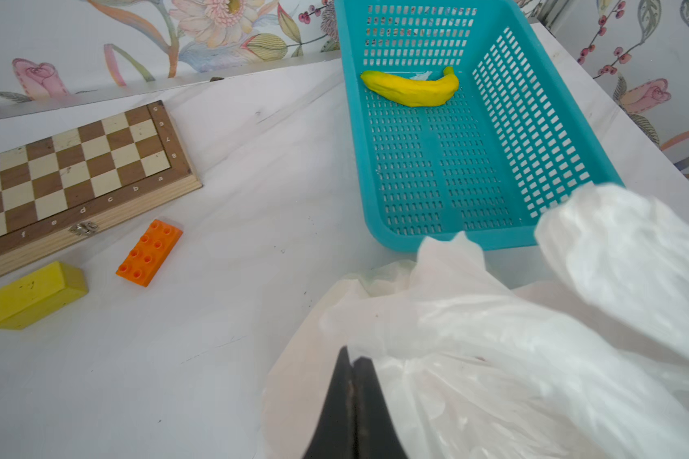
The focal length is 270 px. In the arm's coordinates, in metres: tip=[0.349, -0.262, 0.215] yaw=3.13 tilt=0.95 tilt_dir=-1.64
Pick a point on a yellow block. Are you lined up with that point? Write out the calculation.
Yellow block: at (31, 295)
Where the gripper would land if lowered vertically: (333, 363)
Error right in the image ≈ -0.278 m
Error up in the image ≈ 0.053 m
Image right, in the arm's axes = (cos(yaw), sin(yaw)) = (cos(3.13), sin(3.13)) = (-1.000, 0.012)
Image up, in the arm's axes = (-sin(yaw), cos(yaw)) = (-0.012, -1.000)
Move = error right * image right + error up * image up = -0.278 * (-1.000, 0.012) + 0.053 * (-0.012, -1.000) = (0.277, -0.056) m
New position = tip + move = (0.349, -0.262) + (0.277, -0.056) = (0.626, -0.318) m
Distance to move = sqrt(0.277^2 + (-0.056)^2) = 0.283 m
Lined up (within 0.02 m)? 0.283 >= 0.02, so no
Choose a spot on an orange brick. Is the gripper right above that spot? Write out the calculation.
Orange brick: at (150, 252)
Where the gripper would land if lowered vertically: (333, 363)
Error right in the image ≈ -0.200 m
Error up in the image ≈ 0.099 m
Image right, in the arm's axes = (cos(yaw), sin(yaw)) = (cos(3.13), sin(3.13)) = (-1.000, 0.012)
Image up, in the arm's axes = (-sin(yaw), cos(yaw)) = (-0.012, -1.000)
Move = error right * image right + error up * image up = -0.200 * (-1.000, 0.012) + 0.099 * (-0.012, -1.000) = (0.199, -0.101) m
New position = tip + move = (0.349, -0.262) + (0.199, -0.101) = (0.548, -0.363) m
Distance to move = sqrt(0.199^2 + (-0.101)^2) = 0.223 m
Lined up (within 0.02 m)? 0.223 >= 0.02, so no
